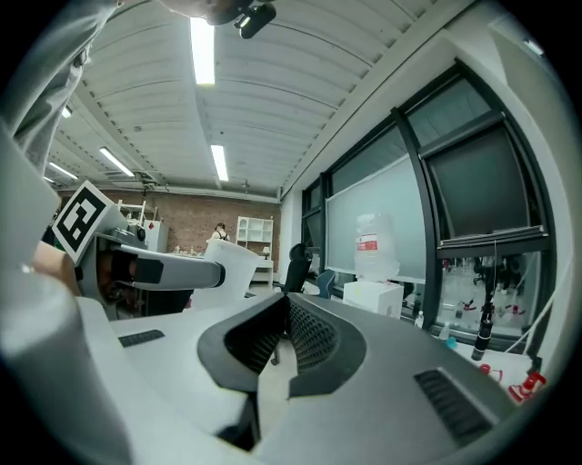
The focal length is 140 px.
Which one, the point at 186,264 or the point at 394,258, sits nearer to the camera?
the point at 186,264

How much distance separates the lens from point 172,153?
212.3 centimetres

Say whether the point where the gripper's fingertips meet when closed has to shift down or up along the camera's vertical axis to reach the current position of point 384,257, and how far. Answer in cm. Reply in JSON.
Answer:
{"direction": "down", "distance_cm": 11.4}

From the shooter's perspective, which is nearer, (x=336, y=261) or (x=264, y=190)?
(x=336, y=261)

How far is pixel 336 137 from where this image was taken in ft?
5.56

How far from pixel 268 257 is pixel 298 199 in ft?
6.07

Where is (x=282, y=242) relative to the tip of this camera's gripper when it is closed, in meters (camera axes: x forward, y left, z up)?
(3.728, 0.174, -0.299)

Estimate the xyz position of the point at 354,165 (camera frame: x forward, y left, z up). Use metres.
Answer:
(1.934, -1.033, 1.010)

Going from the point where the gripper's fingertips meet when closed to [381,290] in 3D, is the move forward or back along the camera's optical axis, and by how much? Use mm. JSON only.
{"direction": "forward", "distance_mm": 548}

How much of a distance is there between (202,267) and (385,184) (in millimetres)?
1769

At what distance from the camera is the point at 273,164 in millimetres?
2883

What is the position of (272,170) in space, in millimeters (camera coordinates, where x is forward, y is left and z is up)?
(3078, 387, 1403)

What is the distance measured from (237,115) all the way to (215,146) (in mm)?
575

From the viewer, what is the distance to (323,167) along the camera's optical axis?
2478mm

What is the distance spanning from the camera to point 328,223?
7.910ft

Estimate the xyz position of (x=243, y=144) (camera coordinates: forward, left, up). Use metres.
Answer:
(2.229, 0.838, 1.565)

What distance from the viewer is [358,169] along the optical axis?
1840mm

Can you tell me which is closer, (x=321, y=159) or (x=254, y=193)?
(x=321, y=159)

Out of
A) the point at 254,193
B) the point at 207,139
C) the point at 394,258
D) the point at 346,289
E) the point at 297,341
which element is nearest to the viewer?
the point at 297,341

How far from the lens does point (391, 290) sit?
0.65 m

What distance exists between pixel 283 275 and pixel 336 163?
2835 millimetres

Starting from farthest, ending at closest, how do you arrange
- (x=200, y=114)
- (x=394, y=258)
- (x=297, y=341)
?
(x=200, y=114) > (x=394, y=258) > (x=297, y=341)

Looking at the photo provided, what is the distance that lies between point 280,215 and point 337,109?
10.355ft

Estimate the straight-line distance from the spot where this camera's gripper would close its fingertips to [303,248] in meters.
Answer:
1.17

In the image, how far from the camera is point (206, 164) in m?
2.64

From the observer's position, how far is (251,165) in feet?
9.48

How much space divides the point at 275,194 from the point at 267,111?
2757 mm
